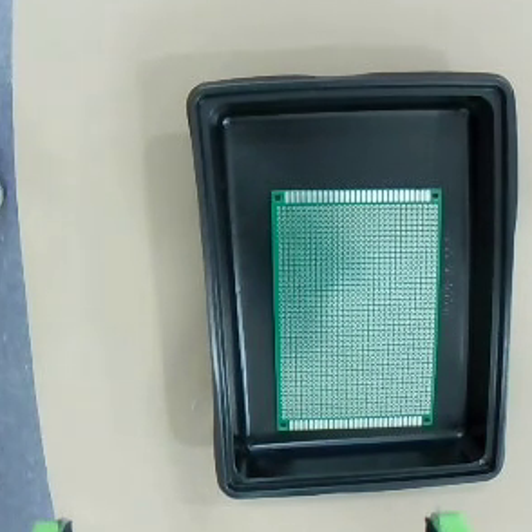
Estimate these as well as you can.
To find the green perforated circuit board located at (355, 250) in a copy of this photo flipped top-to-bottom, should you look on the right or left?
right
Which half of the photo should I crop off to keep the green perforated circuit board located at (355, 250), right or left?
left
